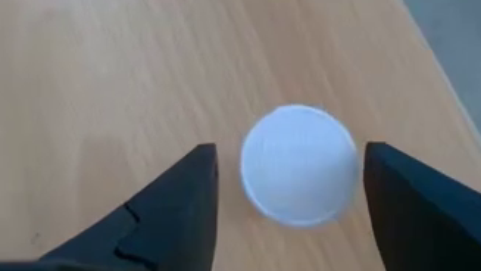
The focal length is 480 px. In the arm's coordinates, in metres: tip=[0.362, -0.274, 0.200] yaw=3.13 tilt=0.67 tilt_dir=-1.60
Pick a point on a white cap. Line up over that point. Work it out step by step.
White cap: at (297, 164)
Going straight down, the gripper lands at: (301, 162)
Gap right in the picture ≈ -0.001 m
Gap up in the picture ≈ -0.002 m
Picture right, in the arm's axes = (cos(yaw), sin(yaw)) = (cos(3.13), sin(3.13)) = (-1.000, 0.012)
Picture up, in the arm's axes = (-sin(yaw), cos(yaw)) = (-0.012, -1.000)
Move = gap right * picture right + gap up * picture up = -0.001 * (-1.000, 0.012) + (-0.002) * (-0.012, -1.000) = (0.001, 0.002) m
Goal = tip + move = (0.362, -0.274) + (0.001, 0.002) = (0.363, -0.272) m
Length of the move = sqrt(0.001^2 + 0.002^2) = 0.002 m
Lined up before the move (within 0.02 m)? 0.002 < 0.02, so yes
